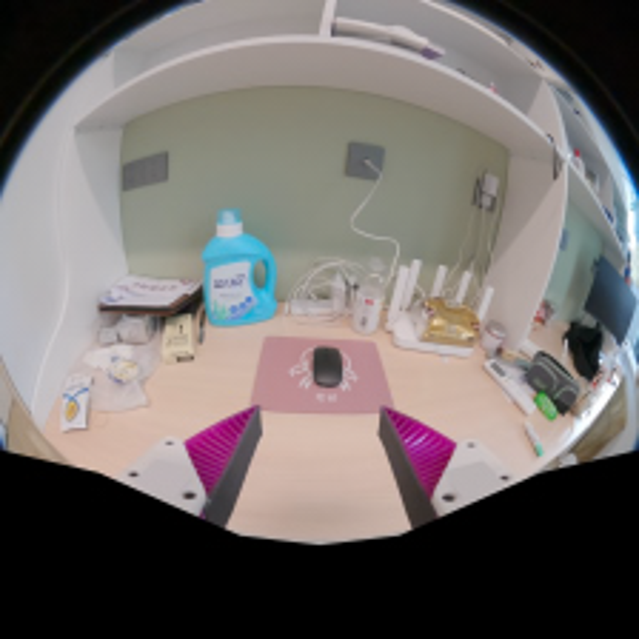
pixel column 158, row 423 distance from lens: 33.5 cm.
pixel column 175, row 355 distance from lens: 45.4 cm.
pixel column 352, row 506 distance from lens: 26.9 cm.
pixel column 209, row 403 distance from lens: 39.6 cm.
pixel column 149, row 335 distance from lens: 49.7 cm.
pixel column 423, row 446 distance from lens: 10.4 cm.
